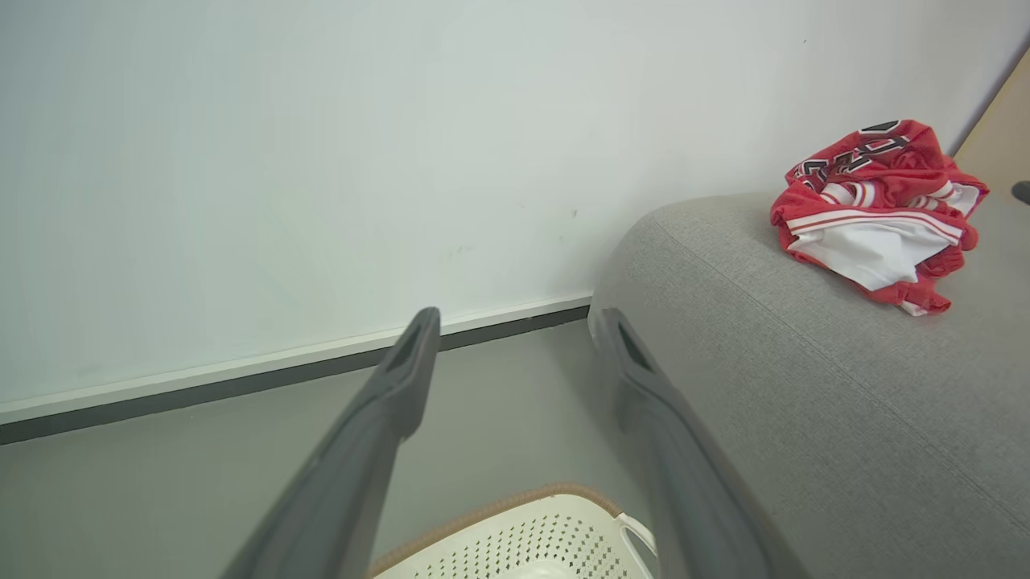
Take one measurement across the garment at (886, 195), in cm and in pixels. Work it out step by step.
Actual span: about 16.1 cm
Endpoints: (851, 279), (918, 123)
Span in pixels = sqrt((918 - 851)^2 + (279 - 123)^2) = 170 px
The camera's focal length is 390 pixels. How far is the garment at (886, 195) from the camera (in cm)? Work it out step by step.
Depth = focal length * actual span / span in pixels = 390 * 16.1 / 170 = 36.9 cm
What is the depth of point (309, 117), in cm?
40.1
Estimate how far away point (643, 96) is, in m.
0.553
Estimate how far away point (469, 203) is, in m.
0.543
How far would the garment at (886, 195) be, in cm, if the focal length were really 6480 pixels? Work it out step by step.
Depth = focal length * actual span / span in pixels = 6480 * 16.1 / 170 = 613.7 cm
